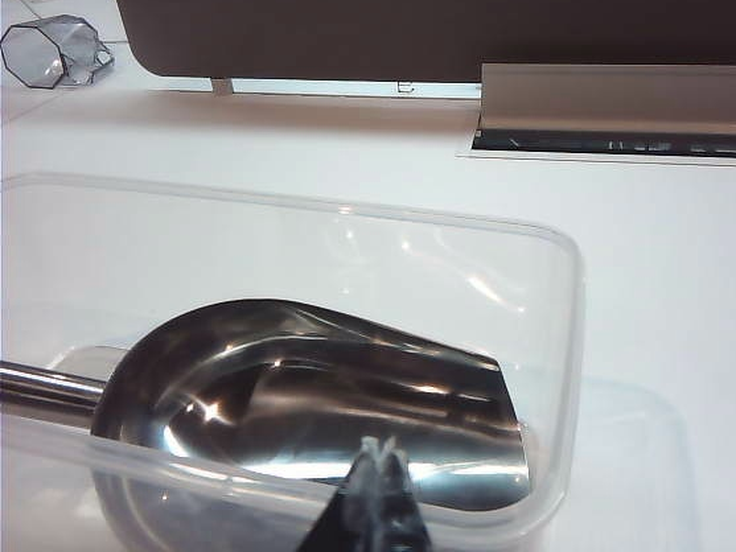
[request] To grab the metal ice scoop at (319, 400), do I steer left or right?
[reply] Left
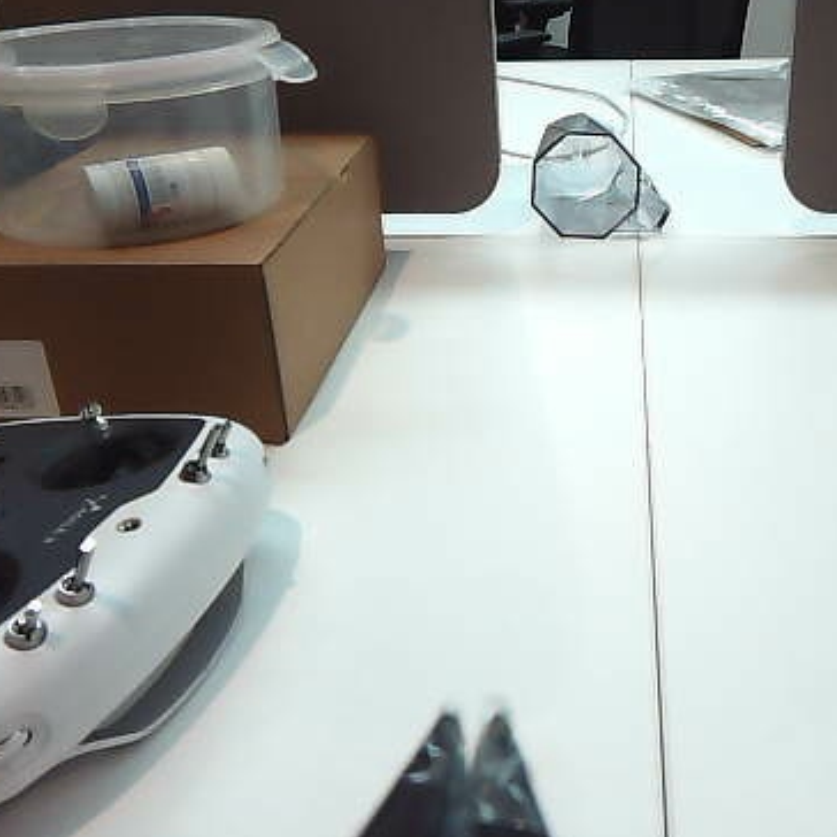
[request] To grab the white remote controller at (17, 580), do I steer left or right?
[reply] Left
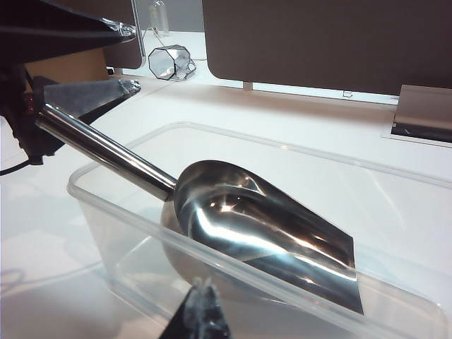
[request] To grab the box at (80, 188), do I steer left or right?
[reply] Left
